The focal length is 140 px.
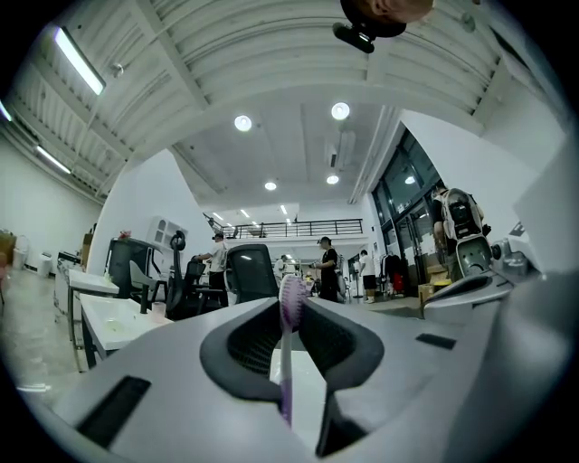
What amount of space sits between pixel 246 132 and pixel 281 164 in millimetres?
2054

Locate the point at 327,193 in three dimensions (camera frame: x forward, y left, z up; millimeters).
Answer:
(7058, -2128, 2022)

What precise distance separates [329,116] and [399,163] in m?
2.863

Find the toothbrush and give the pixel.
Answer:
(286,362)

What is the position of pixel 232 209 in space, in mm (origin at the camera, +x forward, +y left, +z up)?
(7399, 3128, 1261)

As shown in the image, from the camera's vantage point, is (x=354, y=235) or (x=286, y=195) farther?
(x=286, y=195)

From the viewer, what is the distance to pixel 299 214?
7.321 metres

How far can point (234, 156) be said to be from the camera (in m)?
5.235

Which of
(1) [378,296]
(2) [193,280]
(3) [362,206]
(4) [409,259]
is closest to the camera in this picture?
(2) [193,280]

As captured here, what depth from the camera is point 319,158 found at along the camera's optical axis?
17.991 feet

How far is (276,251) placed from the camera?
7.151 meters

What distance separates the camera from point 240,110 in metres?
1.134

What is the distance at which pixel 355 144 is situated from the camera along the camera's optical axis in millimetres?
4555

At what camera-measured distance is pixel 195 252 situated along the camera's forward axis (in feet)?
11.806

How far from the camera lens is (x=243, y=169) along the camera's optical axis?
591.5cm

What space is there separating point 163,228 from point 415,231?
6609mm

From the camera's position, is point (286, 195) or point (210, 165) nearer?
point (210, 165)

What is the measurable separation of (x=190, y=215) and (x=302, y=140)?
474.6 centimetres
